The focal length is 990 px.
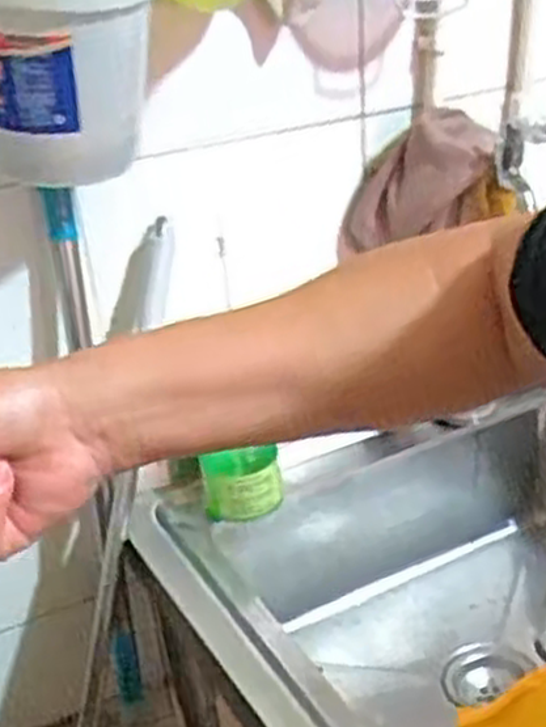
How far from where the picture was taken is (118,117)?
0.84 metres

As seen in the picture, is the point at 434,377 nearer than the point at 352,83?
Yes

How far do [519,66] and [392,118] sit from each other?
0.17 metres

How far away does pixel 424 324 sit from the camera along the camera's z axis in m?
0.45

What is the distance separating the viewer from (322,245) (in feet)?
3.81

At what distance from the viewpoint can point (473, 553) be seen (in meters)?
1.26

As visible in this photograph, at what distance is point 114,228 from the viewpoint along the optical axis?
39.17 inches

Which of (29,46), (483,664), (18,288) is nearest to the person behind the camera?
(29,46)

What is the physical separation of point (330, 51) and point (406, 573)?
619 millimetres

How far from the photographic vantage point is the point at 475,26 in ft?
3.65

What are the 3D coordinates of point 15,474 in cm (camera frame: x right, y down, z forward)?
(-10.6, 4.6, 41.0)

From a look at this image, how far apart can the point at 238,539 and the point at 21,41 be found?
0.55 metres

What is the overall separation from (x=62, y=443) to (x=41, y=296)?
642 mm

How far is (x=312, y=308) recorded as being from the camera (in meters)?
0.46

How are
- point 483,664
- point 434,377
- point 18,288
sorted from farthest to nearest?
1. point 483,664
2. point 18,288
3. point 434,377

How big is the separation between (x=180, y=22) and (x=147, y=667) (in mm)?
785

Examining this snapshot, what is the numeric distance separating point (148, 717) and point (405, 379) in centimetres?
97.4

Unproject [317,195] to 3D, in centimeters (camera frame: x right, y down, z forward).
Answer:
(5.1, -18.2, 113.2)

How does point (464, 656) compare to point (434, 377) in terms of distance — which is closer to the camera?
point (434, 377)

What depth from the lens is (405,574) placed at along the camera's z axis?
1.24 m

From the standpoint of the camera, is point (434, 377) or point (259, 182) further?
point (259, 182)

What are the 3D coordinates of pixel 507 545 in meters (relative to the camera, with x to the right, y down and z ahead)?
(0.309, 0.239, 1.265)

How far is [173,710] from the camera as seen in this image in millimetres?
1317
